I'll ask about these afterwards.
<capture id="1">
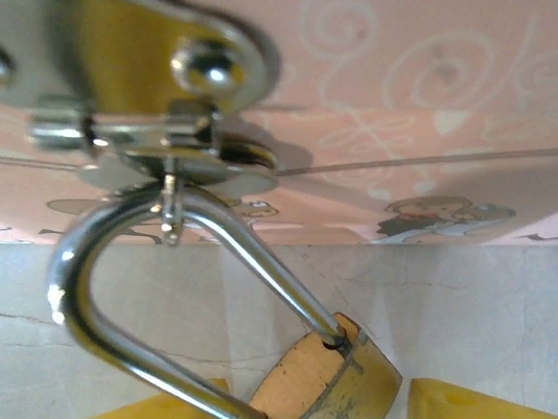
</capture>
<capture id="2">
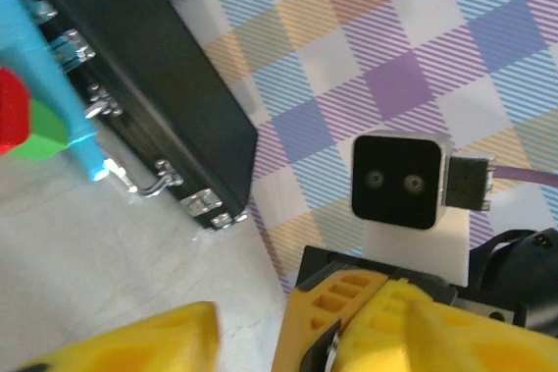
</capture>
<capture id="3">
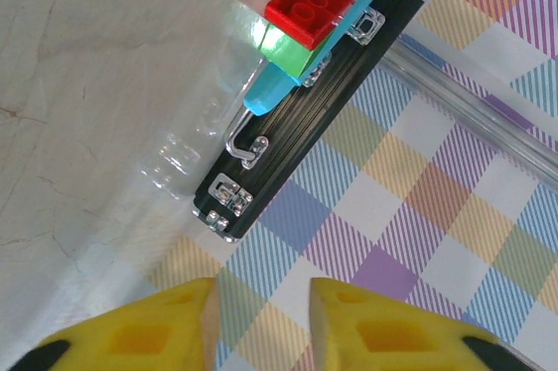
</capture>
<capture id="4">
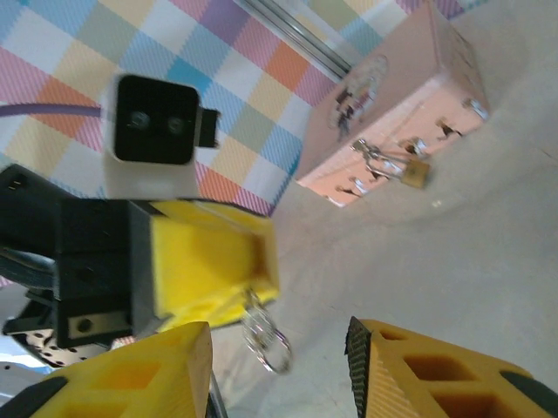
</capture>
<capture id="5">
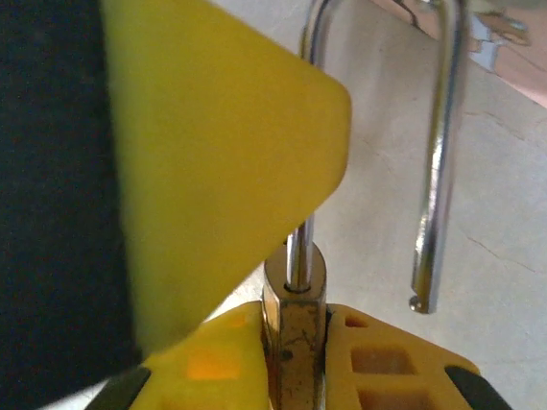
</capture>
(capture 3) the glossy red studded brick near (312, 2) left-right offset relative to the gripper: 3.1 cm to the right
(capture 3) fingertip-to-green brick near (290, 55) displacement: 1.9 cm to the right, 1.9 cm up, 17.4 cm forward
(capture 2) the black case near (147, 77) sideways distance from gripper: 15.7 cm to the left
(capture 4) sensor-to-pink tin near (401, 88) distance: 38.3 cm
